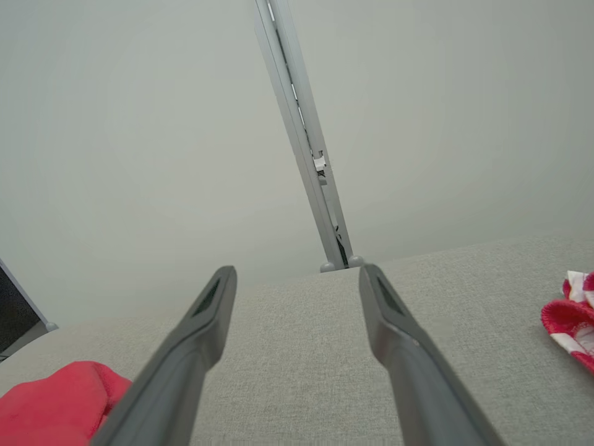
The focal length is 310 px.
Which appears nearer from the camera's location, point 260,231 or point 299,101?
point 299,101

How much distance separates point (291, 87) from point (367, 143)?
0.190 meters

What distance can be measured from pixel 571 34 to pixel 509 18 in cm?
10.7

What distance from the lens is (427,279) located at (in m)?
0.355

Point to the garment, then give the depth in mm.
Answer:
(47, 402), 246 mm

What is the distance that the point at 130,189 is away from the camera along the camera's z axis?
0.732m

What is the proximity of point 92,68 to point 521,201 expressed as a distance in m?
0.942

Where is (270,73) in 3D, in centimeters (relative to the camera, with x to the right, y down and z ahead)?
(-5.4, -29.5, 60.1)

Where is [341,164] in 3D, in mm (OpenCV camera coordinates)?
(95, -125, 655)

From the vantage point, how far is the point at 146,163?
702 millimetres

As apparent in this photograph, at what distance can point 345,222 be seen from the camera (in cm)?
70.6

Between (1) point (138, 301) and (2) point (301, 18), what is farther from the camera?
(1) point (138, 301)

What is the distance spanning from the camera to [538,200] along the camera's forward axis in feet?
2.025

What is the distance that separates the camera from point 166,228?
0.760 m

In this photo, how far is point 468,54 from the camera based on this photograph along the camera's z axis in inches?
21.11

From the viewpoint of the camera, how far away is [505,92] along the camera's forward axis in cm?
54.9

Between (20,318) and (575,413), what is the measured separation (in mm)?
2198
